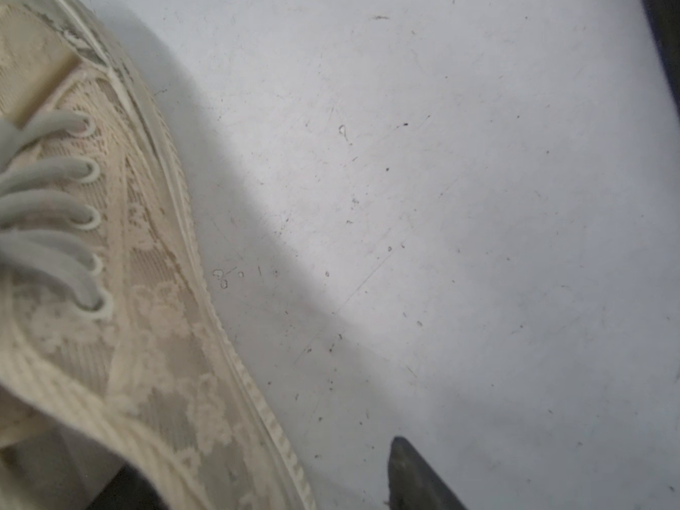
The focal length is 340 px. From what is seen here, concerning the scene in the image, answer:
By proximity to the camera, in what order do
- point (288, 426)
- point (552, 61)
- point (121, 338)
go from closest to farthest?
1. point (121, 338)
2. point (288, 426)
3. point (552, 61)

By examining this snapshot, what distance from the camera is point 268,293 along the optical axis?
0.454 ft

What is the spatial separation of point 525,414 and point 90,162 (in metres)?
0.176

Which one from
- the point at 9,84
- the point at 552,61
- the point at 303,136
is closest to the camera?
the point at 9,84

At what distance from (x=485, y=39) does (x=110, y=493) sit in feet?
0.732

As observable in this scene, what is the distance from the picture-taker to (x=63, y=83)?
0.090m

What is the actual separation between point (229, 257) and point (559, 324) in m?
0.140

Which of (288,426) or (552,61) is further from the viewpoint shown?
(552,61)

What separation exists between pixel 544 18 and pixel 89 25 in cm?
20.7

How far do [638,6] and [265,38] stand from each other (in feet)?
0.618

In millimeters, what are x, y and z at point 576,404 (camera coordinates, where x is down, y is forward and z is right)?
(56, 156, 92)

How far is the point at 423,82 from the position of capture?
17.4 cm

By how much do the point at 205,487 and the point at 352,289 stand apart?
0.093 metres

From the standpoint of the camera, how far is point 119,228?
81 millimetres

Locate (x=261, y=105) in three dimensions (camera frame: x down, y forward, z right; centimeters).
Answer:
(-6.4, 15.4, -3.7)

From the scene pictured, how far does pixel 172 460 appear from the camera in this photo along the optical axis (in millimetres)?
61

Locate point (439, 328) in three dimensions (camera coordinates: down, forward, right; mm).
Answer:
(28, 151, 39)

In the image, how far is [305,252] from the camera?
145 mm

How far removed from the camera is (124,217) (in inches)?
3.28

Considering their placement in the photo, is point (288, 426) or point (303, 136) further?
point (303, 136)

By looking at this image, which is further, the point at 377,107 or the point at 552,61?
the point at 552,61

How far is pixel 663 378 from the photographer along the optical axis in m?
0.165

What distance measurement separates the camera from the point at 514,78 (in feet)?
0.605
